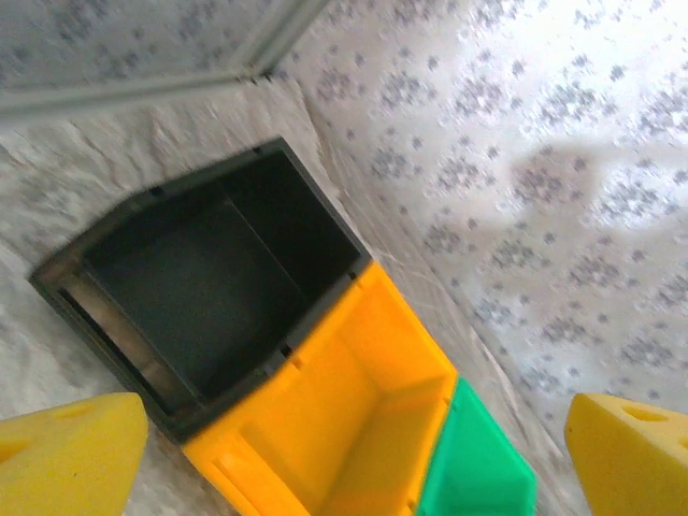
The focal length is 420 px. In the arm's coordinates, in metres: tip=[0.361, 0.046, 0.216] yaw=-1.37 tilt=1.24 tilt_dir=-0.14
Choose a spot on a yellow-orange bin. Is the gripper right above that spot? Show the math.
Yellow-orange bin: pixel (355, 376)
Where the gripper would land: (78, 505)
Offset right in the image ≈ 0.184 m
Offset up in the image ≈ 0.118 m
Image right, in the arm's axes = (cos(yaw), sin(yaw)) = (cos(-1.37), sin(-1.37)) = (0.199, -0.980)
Image up, in the arm's axes = (-sin(yaw), cos(yaw)) = (0.980, 0.199)
Move = offset right × image right + offset up × image up = 0.184 × (0.199, -0.980) + 0.118 × (0.980, 0.199) = (0.152, -0.157) m
Goal = tip + move = (0.361, 0.046) + (0.152, -0.157) = (0.513, -0.111) m
Length of the move = √(0.152² + (-0.157)²) = 0.219 m
Lined up (within 0.02 m)? 0.219 ≥ 0.02, so no
